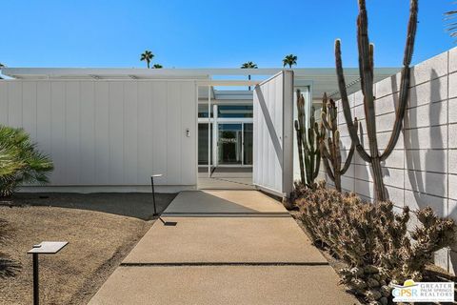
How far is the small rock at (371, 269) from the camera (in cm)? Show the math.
Edges: (364, 272), (378, 270)
Real size: about 13.9 cm
Size in the image = sqrt((378 - 364)^2 + (272 - 270)^2) = 14 px
Focal length: about 340 px
Distance from the camera = focal length * real size / size in the image = 340 * 13.9 / 14 = 337.6 cm
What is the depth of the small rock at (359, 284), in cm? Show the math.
Edges: (350, 285), (367, 285)
Real size: about 14.6 cm
Size in the image = 367 - 350 = 17 px
Distance from the camera = focal length * real size / size in the image = 340 * 14.6 / 17 = 292.0 cm
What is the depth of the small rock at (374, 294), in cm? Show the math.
Edges: (366, 294), (381, 294)
Real size: about 13.2 cm
Size in the image = 381 - 366 = 15 px
Distance from the camera = focal length * real size / size in the image = 340 * 13.2 / 15 = 299.2 cm
